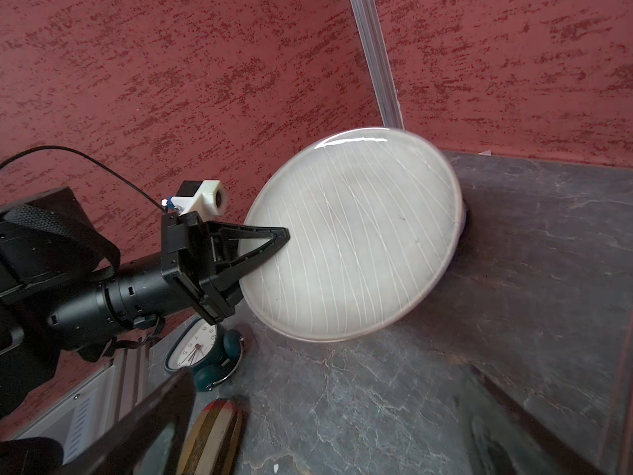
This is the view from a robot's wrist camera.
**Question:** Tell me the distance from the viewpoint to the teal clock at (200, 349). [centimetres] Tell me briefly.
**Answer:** 39.0 cm.

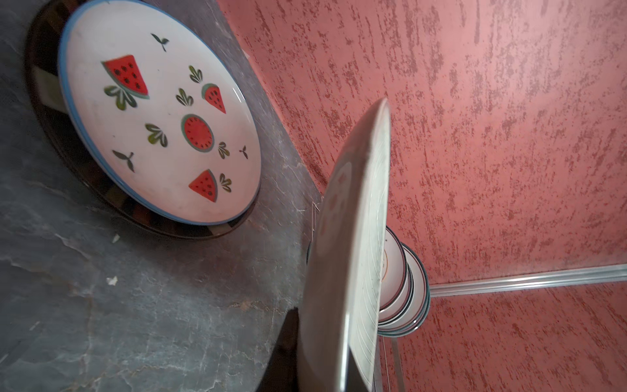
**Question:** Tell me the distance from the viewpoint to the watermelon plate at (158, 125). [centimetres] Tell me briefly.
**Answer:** 20.4 cm.

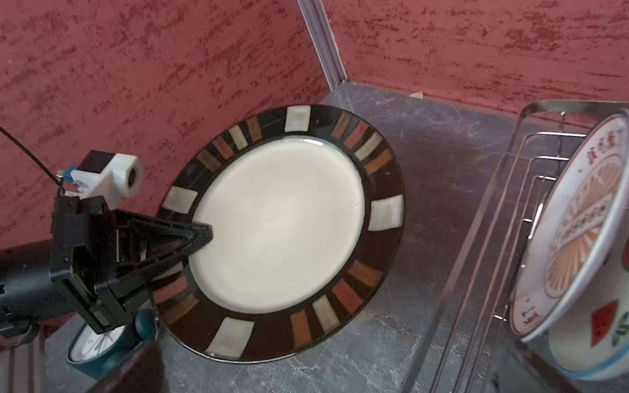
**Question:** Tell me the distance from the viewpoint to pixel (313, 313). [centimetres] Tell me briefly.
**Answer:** 23.8 cm.

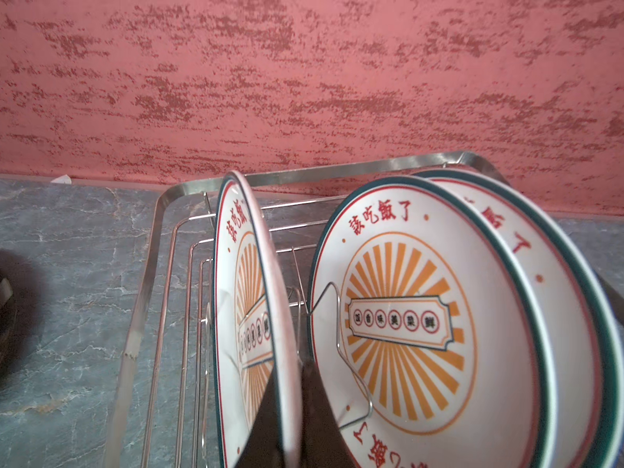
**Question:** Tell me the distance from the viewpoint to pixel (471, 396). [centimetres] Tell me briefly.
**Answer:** 13.1 cm.

